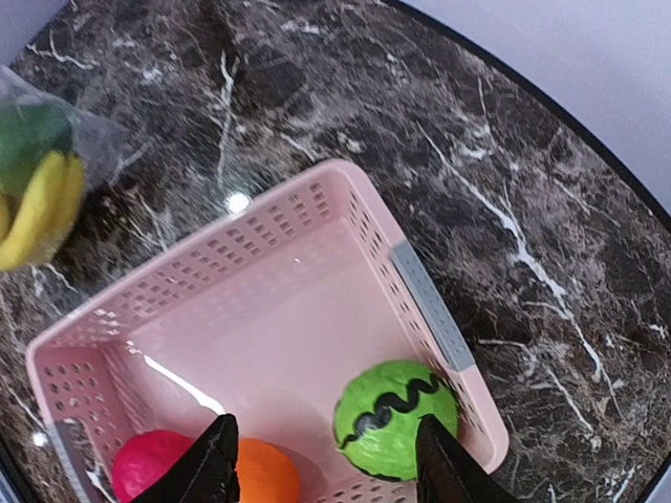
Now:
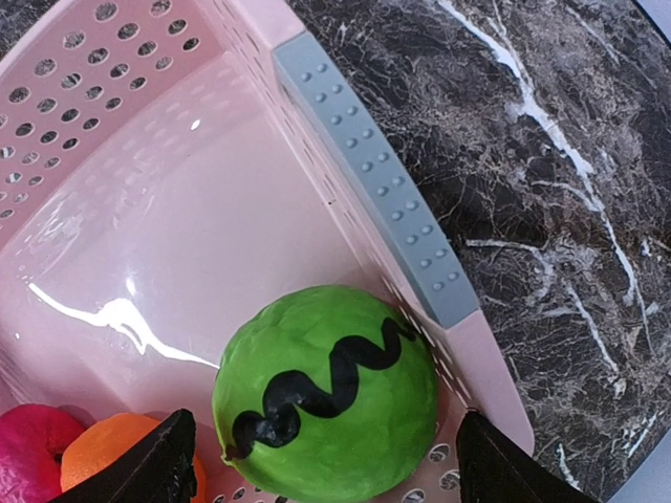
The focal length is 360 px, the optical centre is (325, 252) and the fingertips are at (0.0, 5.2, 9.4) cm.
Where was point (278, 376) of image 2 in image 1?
[381, 395]
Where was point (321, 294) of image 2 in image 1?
[398, 362]
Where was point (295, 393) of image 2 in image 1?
[389, 402]
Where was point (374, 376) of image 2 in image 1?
[426, 396]
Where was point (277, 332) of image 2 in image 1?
[379, 377]
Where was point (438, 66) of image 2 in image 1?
[466, 233]
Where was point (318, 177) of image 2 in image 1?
[396, 301]
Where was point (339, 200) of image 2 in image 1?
[407, 315]
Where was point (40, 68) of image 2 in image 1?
[250, 221]
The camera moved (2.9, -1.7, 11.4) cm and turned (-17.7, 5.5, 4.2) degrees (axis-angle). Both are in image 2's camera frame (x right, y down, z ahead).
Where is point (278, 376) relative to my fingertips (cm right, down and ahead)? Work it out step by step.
In image 1: (381, 395)
Lens distortion: too large to triangulate
Depth by eye ~ 9.2 cm
Right of the camera ~ -1.3 cm
Down from the camera ~ 3.3 cm
Offset = (right, down, depth) - fingertips = (-1.3, 3.3, 9.2) - (0.0, 5.2, 9.4) = (-1.3, -1.9, -0.2) cm
Would closing now pinch that exact spot? maybe
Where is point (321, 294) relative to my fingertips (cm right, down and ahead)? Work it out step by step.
In image 1: (398, 362)
Lens distortion: too large to triangulate
Depth by eye ~ 11.0 cm
Right of the camera = (x - centre x) * depth / focal length = (321 - 325) * 11.0 / 360 = -0.1 cm
Down from the camera = (y - centre y) * depth / focal length = (294 - 252) * 11.0 / 360 = 1.3 cm
Offset = (right, down, depth) - fingertips = (-0.1, 1.3, 11.0) - (0.0, 5.2, 9.4) = (-0.1, -3.9, 1.6) cm
Would closing now pinch that exact spot? no
